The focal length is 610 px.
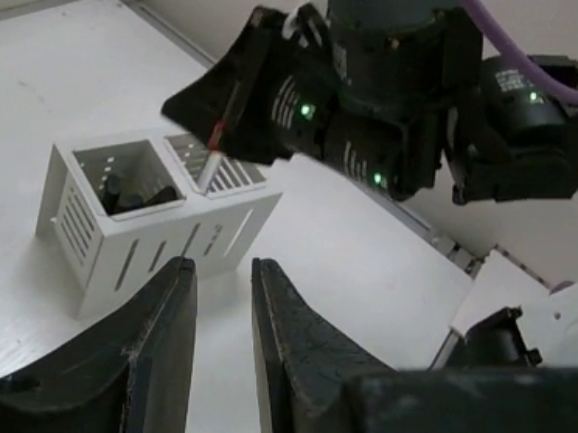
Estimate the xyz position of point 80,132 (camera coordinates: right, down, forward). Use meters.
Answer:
(-0.247, -0.099, 0.700)

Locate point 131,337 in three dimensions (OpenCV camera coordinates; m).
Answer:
(-0.024, 0.019, 0.092)

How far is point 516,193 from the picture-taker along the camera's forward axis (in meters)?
0.334

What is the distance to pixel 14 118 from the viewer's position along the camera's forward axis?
0.672 meters

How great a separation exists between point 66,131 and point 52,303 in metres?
0.237

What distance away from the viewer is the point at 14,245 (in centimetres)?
56.7

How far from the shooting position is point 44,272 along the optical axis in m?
0.562

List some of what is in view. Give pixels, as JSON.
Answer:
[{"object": "thin red-tipped pen", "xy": [213, 143]}]

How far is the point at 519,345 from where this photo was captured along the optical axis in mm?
547

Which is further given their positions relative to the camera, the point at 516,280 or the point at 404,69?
the point at 516,280

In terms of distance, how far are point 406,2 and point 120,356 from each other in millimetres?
250

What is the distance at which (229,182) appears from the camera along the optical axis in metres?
0.617

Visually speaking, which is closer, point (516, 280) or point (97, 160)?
point (97, 160)

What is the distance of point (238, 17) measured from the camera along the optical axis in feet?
3.000

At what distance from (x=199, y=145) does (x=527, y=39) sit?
16.39 inches

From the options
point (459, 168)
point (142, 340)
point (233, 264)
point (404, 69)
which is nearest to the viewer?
point (142, 340)

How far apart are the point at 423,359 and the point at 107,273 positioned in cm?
37.1

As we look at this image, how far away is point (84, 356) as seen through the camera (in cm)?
8.4
